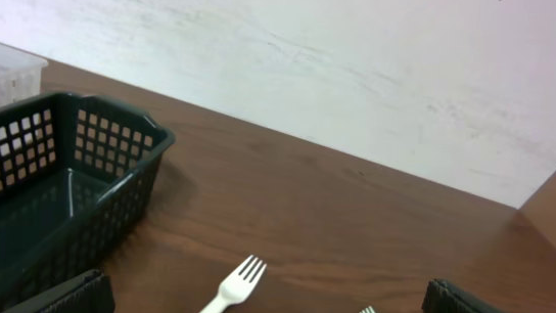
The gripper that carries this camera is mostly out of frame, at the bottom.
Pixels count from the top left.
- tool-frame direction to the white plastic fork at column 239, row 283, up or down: down
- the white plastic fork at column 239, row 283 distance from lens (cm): 30.1
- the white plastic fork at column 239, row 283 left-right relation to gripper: left
